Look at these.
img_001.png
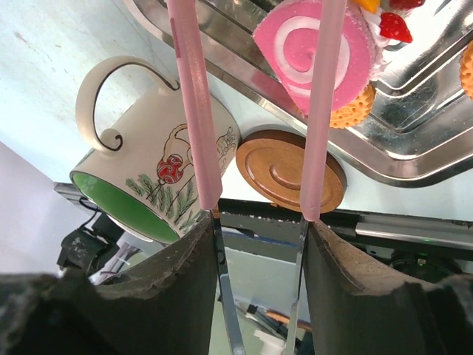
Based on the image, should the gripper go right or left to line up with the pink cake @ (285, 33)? right
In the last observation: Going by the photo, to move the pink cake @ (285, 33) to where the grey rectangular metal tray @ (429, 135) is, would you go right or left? right
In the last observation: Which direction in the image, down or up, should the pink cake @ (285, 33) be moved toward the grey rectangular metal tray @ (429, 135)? down
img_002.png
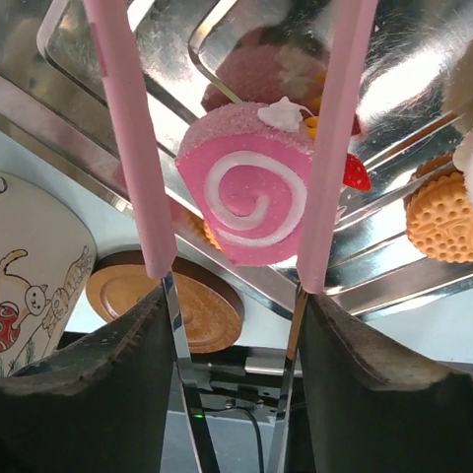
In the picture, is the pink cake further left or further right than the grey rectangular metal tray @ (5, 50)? right
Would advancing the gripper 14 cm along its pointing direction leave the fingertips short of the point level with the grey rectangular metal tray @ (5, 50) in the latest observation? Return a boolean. False
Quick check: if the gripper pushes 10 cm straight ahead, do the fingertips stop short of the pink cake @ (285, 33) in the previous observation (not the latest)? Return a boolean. False
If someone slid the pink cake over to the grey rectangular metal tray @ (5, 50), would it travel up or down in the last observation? up
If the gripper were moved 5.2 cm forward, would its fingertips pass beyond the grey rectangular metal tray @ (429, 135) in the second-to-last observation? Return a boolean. False
